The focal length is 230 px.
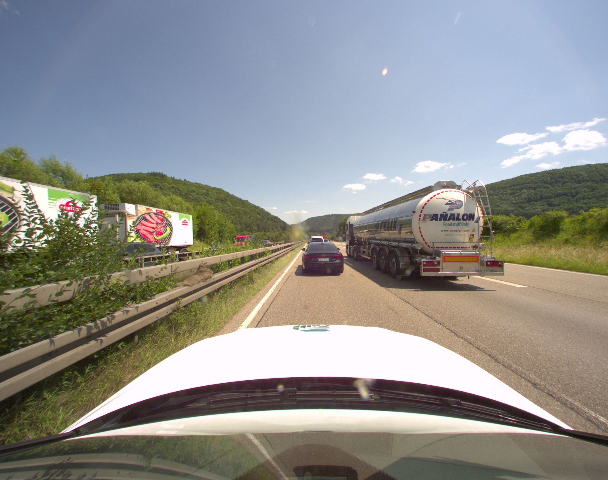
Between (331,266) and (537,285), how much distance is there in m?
6.63

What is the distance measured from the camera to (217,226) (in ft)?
197

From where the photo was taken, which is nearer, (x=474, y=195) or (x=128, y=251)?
(x=128, y=251)

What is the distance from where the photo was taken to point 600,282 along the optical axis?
7.76m

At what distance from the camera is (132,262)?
3.08m

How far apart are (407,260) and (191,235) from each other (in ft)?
61.4

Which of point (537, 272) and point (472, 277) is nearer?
point (472, 277)

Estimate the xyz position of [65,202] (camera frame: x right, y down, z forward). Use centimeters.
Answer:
(-1066, -158, 999)

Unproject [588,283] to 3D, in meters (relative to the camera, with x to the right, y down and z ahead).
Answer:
(9.33, 1.47, 7.57)

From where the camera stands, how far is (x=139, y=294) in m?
2.94

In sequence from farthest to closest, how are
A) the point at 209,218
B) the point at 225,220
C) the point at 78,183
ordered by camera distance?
the point at 225,220 > the point at 209,218 > the point at 78,183

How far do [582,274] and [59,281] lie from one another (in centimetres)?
1571

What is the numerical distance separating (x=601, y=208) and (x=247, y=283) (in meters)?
37.2

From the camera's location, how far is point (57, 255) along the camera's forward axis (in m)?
2.27

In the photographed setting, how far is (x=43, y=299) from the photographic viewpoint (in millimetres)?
1879

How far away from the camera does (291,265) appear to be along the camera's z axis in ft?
44.7

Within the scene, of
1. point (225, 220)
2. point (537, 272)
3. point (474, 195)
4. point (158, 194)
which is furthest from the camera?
point (225, 220)

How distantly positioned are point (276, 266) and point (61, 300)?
31.6 feet

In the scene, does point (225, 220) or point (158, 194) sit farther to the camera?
point (225, 220)

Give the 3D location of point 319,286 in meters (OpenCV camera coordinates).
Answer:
(0.37, 1.52, 7.39)

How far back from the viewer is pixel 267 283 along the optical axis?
26.1 ft

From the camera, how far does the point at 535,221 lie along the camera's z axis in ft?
99.7

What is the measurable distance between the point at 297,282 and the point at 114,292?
591cm
